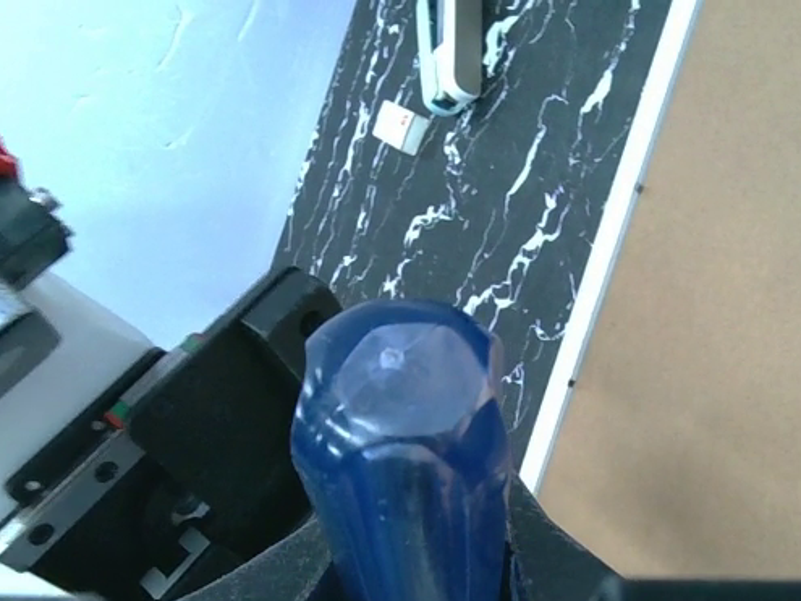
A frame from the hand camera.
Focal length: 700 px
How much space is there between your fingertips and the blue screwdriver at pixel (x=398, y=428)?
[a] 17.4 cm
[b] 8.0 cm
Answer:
[b] 8.0 cm
